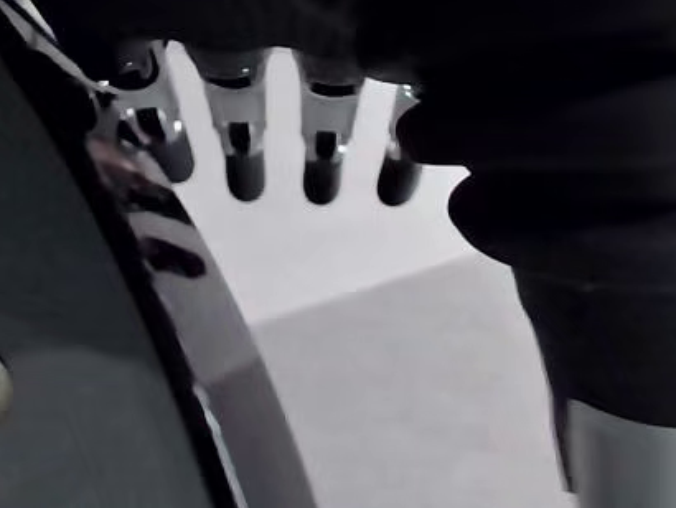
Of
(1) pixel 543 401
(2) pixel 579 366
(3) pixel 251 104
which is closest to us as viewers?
(2) pixel 579 366

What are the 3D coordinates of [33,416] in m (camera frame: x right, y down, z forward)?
(-0.039, 0.021, 0.060)

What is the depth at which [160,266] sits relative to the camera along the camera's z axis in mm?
58

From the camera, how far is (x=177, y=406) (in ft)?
0.183

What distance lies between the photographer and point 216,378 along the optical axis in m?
0.060

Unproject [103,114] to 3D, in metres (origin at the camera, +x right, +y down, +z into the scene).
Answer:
(-0.031, -0.018, 0.063)

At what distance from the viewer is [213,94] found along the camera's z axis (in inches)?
5.76

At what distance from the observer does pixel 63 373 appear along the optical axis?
0.192 ft

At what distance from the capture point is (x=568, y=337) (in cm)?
7.6

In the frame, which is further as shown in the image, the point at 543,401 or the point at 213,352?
the point at 543,401

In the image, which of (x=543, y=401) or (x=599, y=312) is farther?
(x=543, y=401)

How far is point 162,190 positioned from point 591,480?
8.5 cm

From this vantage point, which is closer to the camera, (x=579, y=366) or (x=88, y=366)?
(x=88, y=366)

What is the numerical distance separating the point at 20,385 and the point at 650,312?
79 mm

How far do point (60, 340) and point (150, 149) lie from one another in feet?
0.311

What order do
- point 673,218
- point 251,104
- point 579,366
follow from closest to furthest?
point 673,218
point 579,366
point 251,104

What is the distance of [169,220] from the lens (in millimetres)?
65

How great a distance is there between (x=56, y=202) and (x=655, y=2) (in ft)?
0.204

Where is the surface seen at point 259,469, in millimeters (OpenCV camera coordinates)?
(-10, 28, 62)

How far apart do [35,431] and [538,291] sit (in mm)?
71

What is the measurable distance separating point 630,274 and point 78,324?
0.212 ft

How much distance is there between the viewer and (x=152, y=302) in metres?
0.056

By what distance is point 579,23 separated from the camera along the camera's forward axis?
0.046m
